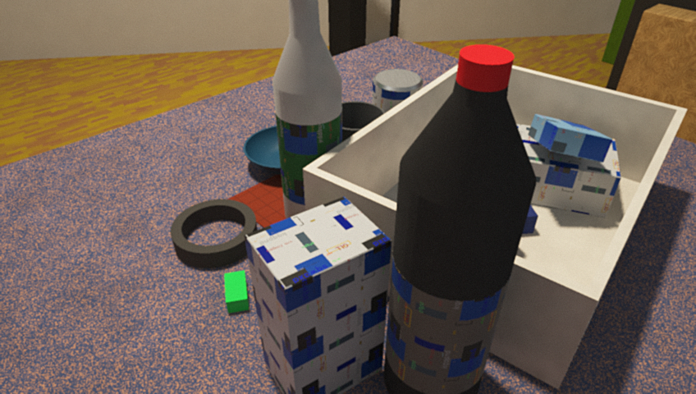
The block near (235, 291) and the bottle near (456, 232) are 301 mm apart.
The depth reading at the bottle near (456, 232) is 306 mm.
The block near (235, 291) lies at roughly 530 mm from the camera.
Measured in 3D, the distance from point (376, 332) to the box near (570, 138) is 333 mm.
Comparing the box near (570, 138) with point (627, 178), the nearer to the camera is the box near (570, 138).
